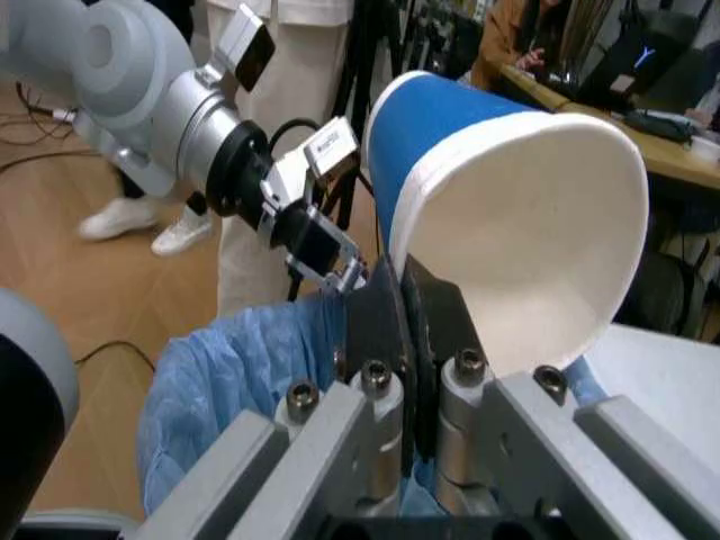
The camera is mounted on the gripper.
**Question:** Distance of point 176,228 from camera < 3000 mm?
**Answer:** yes

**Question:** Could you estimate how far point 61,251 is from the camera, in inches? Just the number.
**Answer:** 53.5

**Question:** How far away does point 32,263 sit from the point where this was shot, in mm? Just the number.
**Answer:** 1289

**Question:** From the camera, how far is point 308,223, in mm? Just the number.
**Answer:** 270

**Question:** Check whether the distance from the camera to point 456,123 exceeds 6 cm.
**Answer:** yes

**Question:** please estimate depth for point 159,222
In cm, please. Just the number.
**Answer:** 159.2

